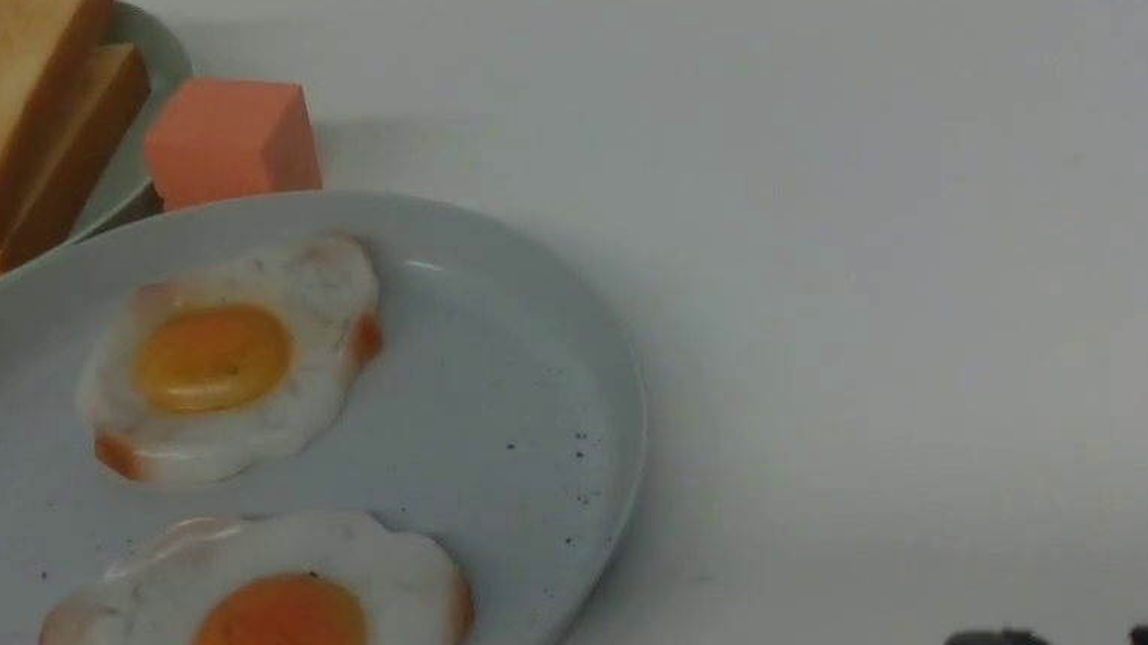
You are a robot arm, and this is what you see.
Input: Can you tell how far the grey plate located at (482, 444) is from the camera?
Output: 0.327m
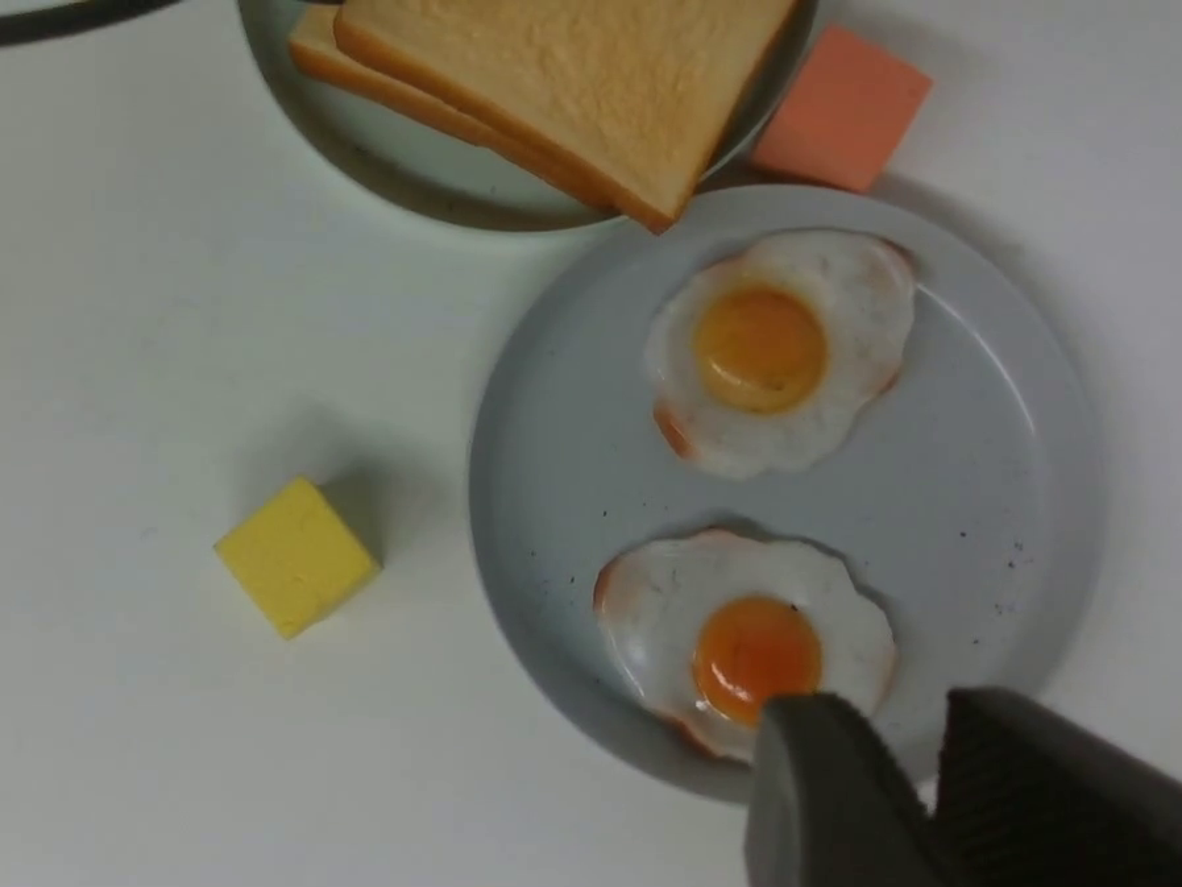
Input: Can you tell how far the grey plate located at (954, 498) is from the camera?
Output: 0.373m
